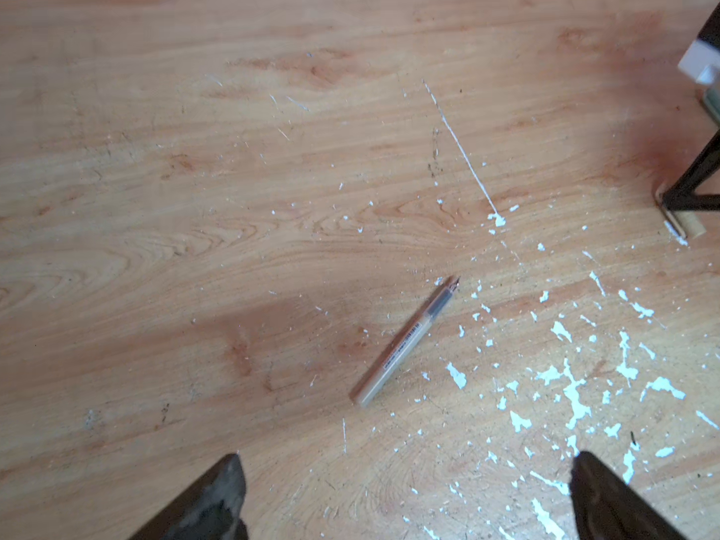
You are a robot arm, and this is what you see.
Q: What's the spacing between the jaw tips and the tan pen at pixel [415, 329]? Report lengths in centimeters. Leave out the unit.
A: 17.1
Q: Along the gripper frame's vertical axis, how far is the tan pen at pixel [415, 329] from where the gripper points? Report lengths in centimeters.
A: 6.4 down
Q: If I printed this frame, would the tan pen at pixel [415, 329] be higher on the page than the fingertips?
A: yes
